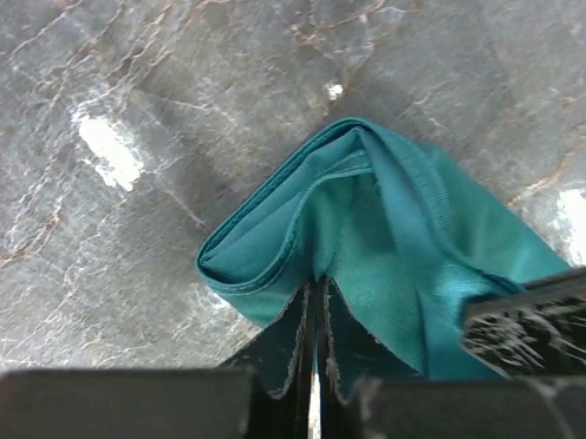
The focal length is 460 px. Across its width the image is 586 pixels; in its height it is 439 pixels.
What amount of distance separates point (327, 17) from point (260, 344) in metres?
0.092

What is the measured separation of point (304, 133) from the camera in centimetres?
14.2

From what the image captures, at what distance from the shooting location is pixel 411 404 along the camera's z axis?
0.031 meters

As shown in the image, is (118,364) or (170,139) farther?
(118,364)

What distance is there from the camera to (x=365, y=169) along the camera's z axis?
13.4cm

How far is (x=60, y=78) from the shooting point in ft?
0.409

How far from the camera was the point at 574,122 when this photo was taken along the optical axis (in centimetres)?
15.8

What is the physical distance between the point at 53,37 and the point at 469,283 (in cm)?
12.4

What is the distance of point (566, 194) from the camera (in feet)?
0.556

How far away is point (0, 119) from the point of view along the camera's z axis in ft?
0.413

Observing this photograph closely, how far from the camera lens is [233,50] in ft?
0.426

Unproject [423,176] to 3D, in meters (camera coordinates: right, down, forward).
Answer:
(0.036, -0.012, 0.127)

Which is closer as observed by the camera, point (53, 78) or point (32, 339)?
point (53, 78)

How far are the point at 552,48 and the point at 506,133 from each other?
30 millimetres

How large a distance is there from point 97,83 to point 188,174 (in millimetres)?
34

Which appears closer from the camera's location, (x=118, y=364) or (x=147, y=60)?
(x=147, y=60)

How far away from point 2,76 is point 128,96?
0.030m

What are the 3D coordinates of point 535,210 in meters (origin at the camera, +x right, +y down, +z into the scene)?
(0.092, -0.003, 0.170)

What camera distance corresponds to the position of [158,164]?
0.138m

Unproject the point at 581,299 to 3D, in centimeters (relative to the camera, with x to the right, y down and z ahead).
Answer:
(6.0, 1.7, 9.1)

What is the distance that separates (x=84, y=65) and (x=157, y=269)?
2.48 inches
